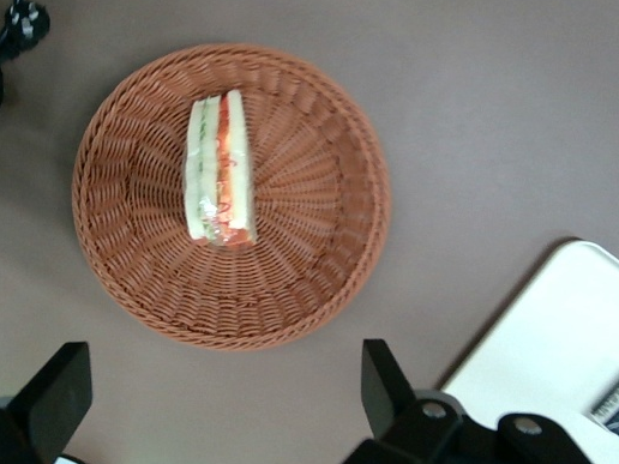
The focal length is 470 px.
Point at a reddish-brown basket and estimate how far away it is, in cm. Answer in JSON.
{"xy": [263, 295], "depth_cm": 49.3}
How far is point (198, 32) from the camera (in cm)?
44.7
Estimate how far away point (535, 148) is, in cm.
48.2
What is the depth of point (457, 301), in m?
0.517
